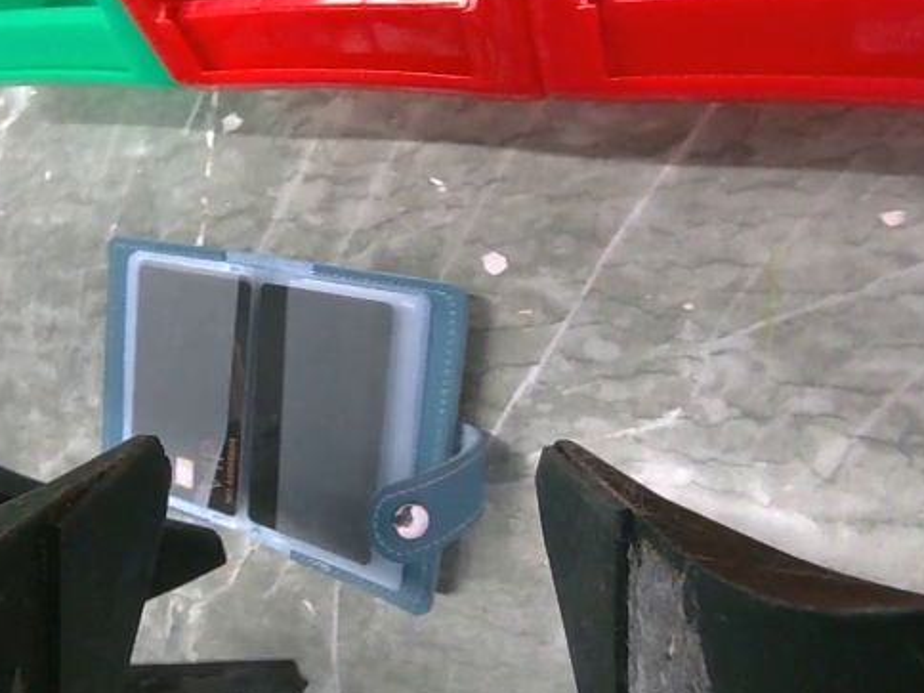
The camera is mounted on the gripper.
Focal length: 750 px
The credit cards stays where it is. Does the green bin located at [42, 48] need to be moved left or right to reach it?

right

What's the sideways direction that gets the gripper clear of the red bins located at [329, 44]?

right

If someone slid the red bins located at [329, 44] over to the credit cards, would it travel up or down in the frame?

down

